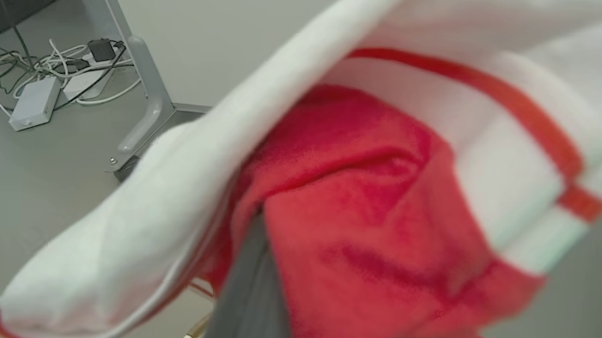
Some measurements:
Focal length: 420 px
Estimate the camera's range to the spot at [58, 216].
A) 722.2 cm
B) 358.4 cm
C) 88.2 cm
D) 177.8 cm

C) 88.2 cm

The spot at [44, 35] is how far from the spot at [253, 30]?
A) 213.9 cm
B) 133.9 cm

B) 133.9 cm

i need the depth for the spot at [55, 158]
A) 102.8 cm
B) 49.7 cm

A) 102.8 cm

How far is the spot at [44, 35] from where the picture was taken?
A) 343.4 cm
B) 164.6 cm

B) 164.6 cm

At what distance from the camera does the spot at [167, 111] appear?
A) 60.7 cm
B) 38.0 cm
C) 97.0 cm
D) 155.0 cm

C) 97.0 cm

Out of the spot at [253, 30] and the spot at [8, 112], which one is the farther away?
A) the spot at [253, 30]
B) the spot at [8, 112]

B) the spot at [8, 112]

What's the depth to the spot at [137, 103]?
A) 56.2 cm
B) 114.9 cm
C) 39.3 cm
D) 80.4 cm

B) 114.9 cm

